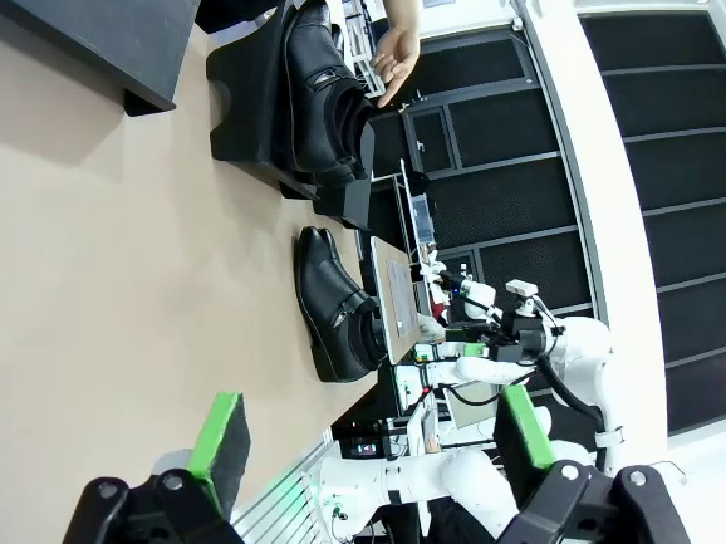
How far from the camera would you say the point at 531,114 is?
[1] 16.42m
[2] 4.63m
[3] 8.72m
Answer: 2
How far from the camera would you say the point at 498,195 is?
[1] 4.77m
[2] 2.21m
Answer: 1
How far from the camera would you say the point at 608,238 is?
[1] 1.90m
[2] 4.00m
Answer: 2
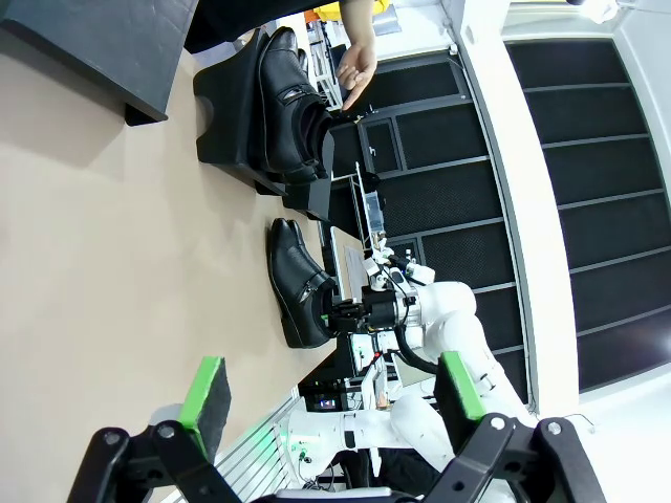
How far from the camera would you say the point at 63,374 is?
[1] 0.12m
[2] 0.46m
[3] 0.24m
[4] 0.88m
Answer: 3
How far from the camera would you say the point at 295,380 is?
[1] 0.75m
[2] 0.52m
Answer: 1
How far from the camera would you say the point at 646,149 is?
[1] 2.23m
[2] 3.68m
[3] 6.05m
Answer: 2
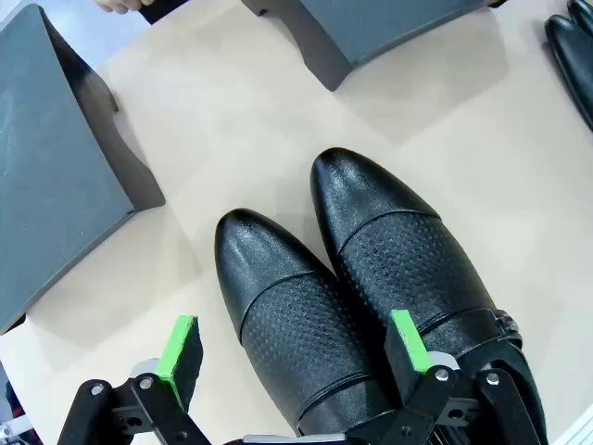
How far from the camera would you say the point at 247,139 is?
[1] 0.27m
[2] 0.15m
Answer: 1
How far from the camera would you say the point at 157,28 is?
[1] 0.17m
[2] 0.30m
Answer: 2
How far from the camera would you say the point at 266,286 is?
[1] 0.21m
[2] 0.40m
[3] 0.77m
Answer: 1
